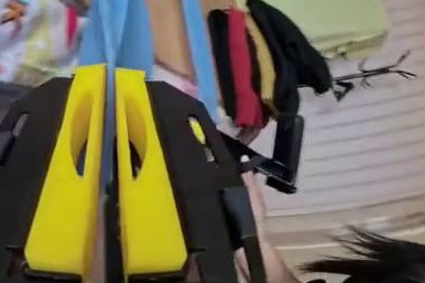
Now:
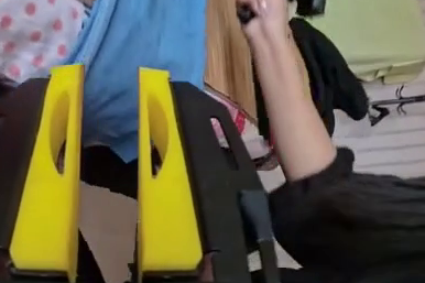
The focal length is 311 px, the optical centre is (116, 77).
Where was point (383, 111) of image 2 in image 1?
[348, 86]
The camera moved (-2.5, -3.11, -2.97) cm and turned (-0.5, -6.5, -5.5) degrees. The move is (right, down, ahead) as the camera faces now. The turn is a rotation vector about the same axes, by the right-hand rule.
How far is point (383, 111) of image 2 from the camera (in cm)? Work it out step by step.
In image 1: (348, 86)
Lens distortion: too large to triangulate
Depth ≈ 194.7 cm
